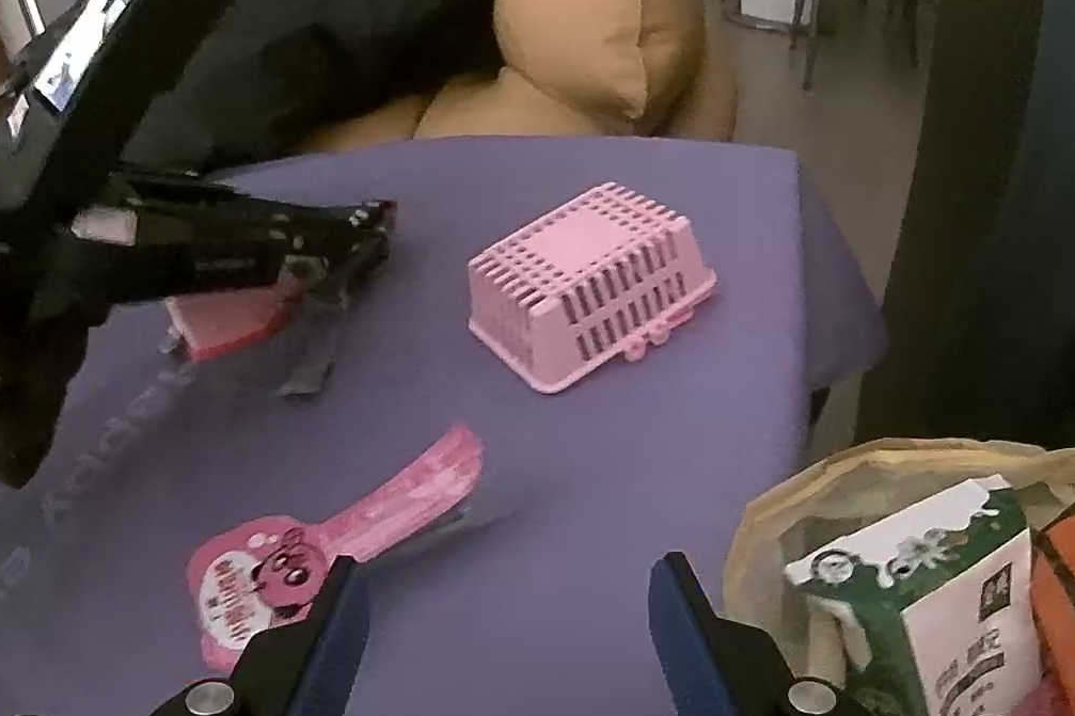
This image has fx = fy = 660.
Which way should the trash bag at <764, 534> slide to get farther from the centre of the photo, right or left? right
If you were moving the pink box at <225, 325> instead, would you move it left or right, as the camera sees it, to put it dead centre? right
